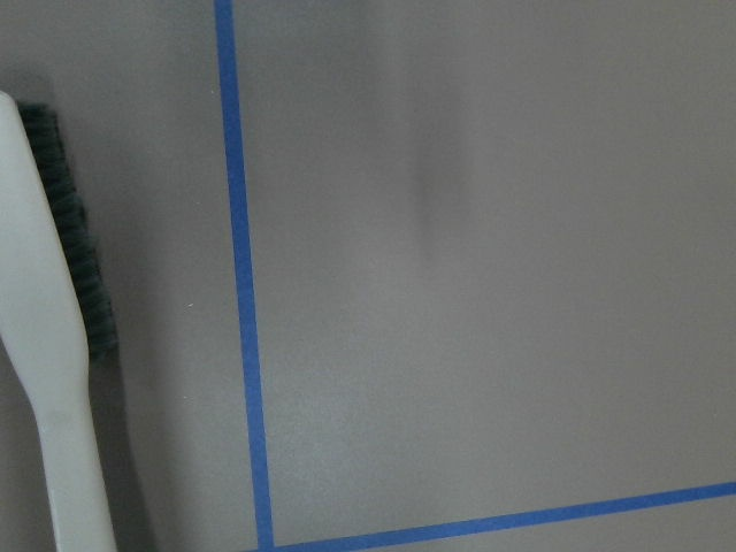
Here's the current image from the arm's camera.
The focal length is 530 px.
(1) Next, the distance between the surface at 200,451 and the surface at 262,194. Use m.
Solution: 0.16 metres
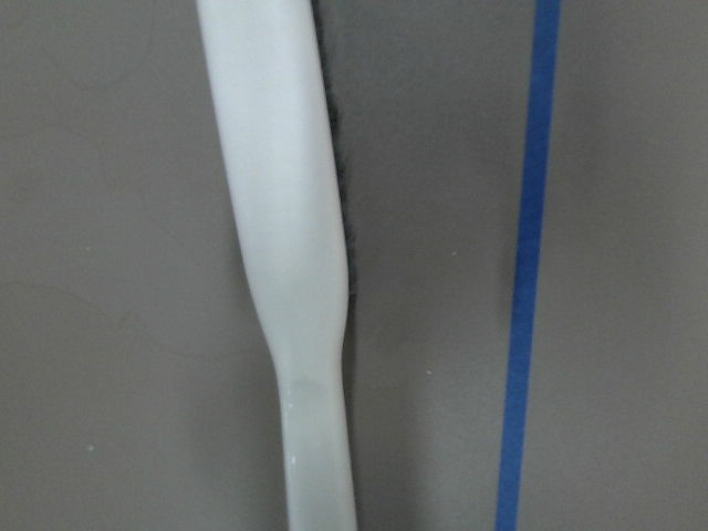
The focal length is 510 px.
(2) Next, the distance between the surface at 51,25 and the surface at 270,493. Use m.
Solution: 0.24 metres
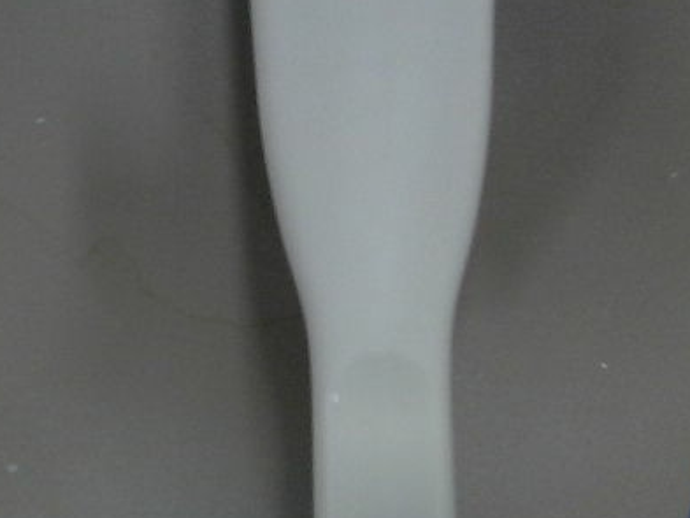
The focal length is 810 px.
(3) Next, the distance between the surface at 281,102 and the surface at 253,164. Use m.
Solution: 0.07 metres
